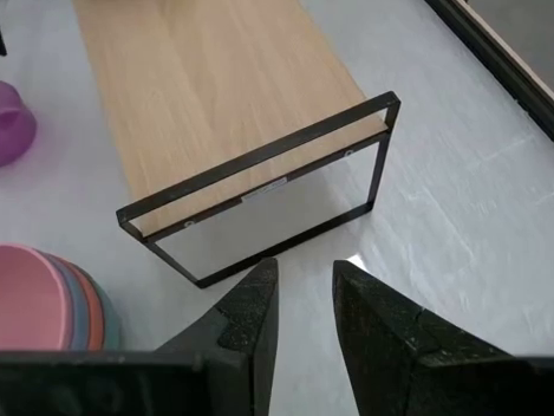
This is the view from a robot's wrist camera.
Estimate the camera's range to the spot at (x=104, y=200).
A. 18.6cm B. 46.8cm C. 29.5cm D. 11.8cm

B. 46.8cm

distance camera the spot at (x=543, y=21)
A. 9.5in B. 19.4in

B. 19.4in

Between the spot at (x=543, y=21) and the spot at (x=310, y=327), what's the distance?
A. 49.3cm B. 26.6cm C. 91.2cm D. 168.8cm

A. 49.3cm

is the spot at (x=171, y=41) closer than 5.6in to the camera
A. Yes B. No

B. No

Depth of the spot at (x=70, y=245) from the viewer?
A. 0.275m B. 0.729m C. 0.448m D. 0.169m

C. 0.448m

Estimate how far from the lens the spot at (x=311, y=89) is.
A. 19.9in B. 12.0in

B. 12.0in

